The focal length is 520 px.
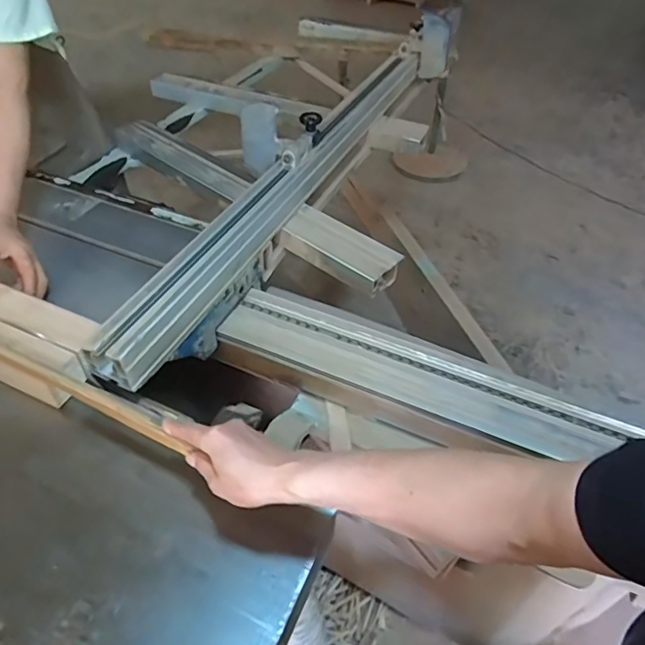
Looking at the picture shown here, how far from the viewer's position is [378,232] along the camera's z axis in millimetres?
2220

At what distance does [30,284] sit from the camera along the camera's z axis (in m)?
0.851

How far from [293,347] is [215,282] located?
17.9 centimetres

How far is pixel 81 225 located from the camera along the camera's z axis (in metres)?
1.068

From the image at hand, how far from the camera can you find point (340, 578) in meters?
1.382

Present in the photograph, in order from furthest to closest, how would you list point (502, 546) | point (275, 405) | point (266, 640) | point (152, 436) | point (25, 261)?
point (275, 405) → point (25, 261) → point (152, 436) → point (266, 640) → point (502, 546)

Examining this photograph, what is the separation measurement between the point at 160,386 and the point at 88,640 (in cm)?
63.4

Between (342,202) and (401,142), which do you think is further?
(342,202)

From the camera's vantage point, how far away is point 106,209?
109.5 centimetres

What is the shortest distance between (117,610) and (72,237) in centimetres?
73.2

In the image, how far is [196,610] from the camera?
572mm

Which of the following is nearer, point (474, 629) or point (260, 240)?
point (260, 240)

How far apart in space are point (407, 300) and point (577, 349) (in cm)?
78.5

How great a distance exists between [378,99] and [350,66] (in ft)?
3.143

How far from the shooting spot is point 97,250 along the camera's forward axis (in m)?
1.012

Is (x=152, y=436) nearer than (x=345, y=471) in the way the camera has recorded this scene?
No

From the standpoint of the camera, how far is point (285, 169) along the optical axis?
1087 mm

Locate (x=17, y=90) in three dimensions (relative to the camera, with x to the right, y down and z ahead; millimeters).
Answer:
(-539, -411, 899)

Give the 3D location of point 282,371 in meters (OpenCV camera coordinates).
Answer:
(-0.073, 0.088, 0.950)

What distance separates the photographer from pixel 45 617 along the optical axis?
1.847ft

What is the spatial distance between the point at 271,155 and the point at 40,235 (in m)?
0.509

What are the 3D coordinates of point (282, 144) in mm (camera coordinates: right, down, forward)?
(-86, -387, 1111)

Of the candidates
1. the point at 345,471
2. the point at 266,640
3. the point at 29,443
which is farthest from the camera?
the point at 29,443
